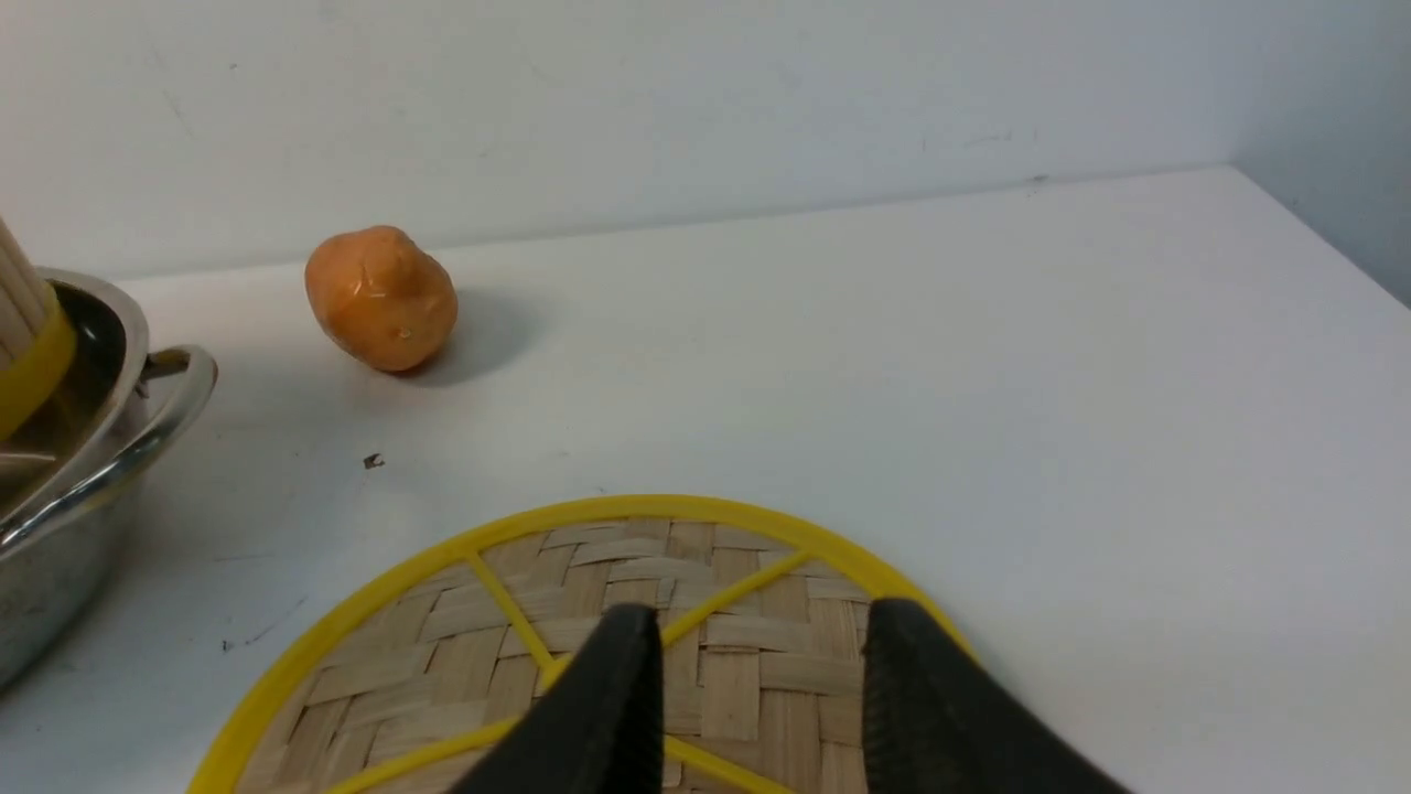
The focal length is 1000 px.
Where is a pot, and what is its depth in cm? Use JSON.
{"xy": [71, 511], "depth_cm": 29.0}
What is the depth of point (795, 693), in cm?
26.9
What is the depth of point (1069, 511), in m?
0.354
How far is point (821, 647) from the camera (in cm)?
28.4
